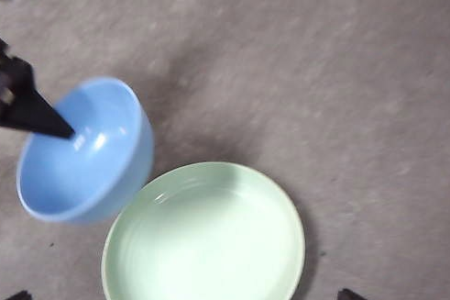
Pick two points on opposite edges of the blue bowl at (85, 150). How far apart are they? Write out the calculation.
Actual size ≈ 13.4 cm
Opposite edges: (34, 216), (139, 101)
Size in the image = sqrt((139 - 34)^2 + (216 - 101)^2) = 156 px
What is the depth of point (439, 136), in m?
0.415
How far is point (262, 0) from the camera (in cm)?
59.0
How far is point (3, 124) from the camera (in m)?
0.379
